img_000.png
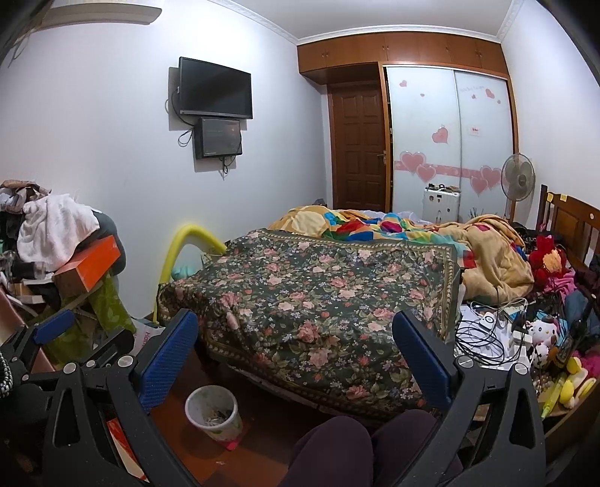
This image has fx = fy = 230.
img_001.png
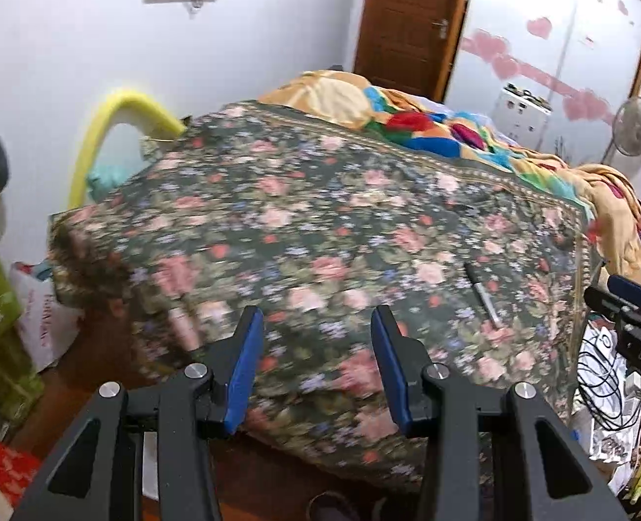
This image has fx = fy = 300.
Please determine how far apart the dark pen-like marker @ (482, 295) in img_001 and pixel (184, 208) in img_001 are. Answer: Approx. 0.50 meters.
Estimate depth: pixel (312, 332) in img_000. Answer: Approx. 0.57 meters.
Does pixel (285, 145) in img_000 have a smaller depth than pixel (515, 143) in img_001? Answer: No.
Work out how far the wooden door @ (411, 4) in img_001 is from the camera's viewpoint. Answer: Approx. 1.86 meters.
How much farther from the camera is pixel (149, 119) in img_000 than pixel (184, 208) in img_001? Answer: 0.55 meters.
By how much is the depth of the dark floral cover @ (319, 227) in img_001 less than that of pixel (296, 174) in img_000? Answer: 2.06 meters.
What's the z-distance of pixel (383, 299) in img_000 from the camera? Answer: Approx. 0.65 meters.
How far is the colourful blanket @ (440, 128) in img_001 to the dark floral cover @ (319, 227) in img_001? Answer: Approx. 0.49 meters.
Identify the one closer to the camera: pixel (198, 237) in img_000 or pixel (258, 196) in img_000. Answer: Pixel (198, 237) in img_000.
